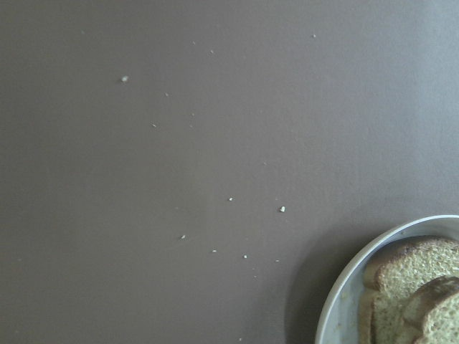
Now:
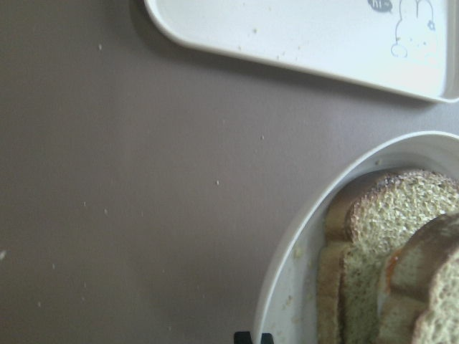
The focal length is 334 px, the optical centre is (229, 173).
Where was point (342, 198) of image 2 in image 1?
moved
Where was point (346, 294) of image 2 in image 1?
moved
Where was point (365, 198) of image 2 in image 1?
moved
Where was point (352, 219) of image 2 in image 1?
moved
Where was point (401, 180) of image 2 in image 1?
moved
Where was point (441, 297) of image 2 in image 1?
moved
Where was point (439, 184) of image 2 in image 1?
moved
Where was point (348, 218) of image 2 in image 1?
moved
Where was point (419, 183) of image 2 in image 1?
moved
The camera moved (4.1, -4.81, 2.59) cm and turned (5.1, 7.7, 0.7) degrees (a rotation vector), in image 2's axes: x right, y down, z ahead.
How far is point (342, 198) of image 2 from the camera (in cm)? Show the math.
Match in image 1: it moved, so can't triangulate
Estimated depth ≈ 17.2 cm
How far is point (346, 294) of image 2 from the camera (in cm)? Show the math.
Match in image 1: it moved, so can't triangulate
Estimated depth ≈ 15.6 cm
